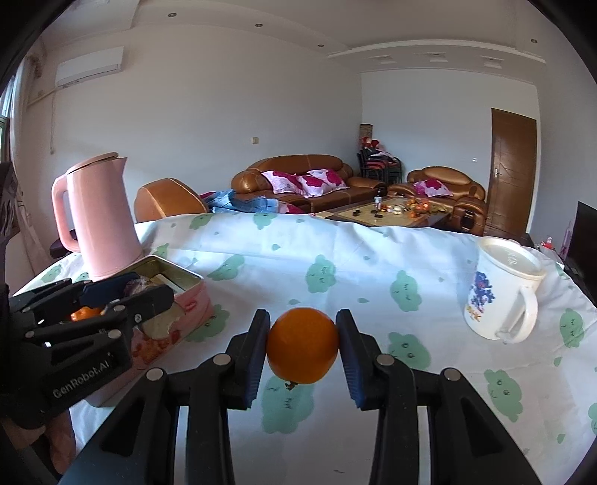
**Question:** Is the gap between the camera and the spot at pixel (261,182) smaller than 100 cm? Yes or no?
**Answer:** no

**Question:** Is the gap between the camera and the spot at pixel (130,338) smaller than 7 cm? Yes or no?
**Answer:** no

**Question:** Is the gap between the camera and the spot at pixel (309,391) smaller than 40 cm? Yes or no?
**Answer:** yes

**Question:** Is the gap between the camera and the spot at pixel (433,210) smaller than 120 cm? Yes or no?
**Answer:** no

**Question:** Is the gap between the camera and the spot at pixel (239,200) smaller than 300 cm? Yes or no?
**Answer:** yes

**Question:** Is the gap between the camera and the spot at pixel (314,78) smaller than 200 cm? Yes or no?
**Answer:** no

